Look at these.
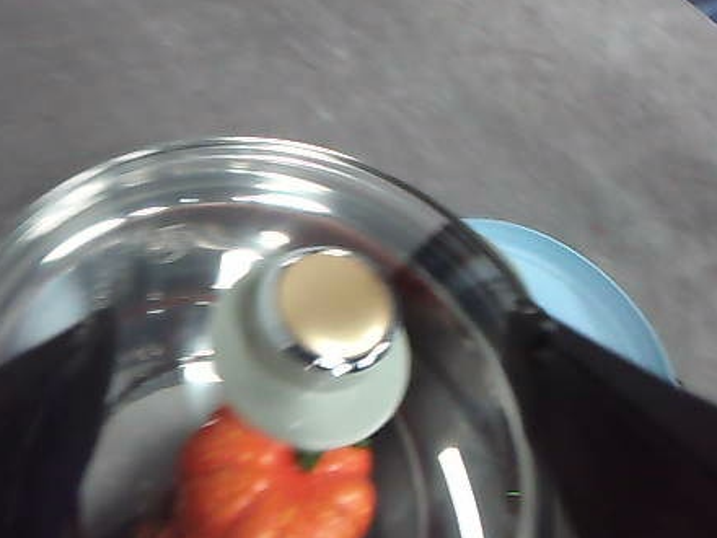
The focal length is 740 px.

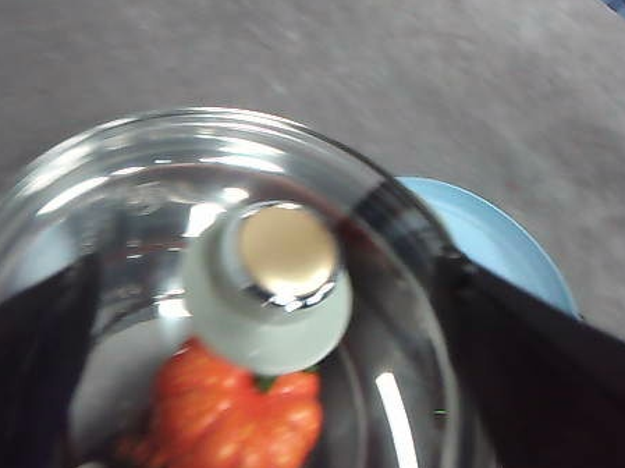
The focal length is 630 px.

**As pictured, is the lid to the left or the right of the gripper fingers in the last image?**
left

